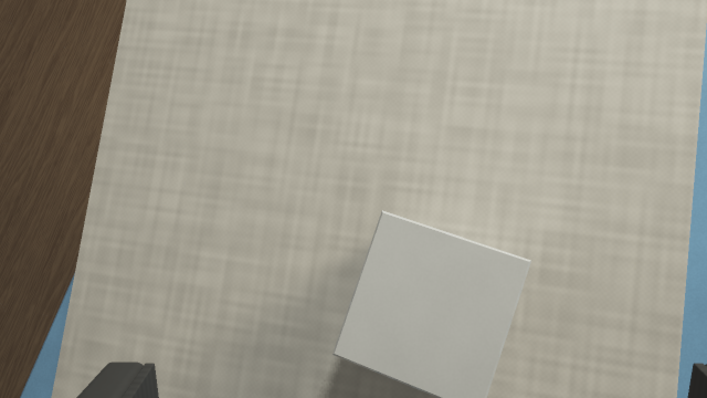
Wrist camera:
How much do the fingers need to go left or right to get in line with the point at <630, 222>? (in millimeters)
88 mm right to line up with the point at <630, 222>.
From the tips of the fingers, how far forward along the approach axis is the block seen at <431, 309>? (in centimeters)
It's 5.9 cm.
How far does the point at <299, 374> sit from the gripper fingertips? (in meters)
Close to 0.125 m.
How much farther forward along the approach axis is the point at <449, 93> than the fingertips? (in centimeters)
About 13.7 cm along the axis.
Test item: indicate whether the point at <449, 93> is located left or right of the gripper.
right
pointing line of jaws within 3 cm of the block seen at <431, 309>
Yes.
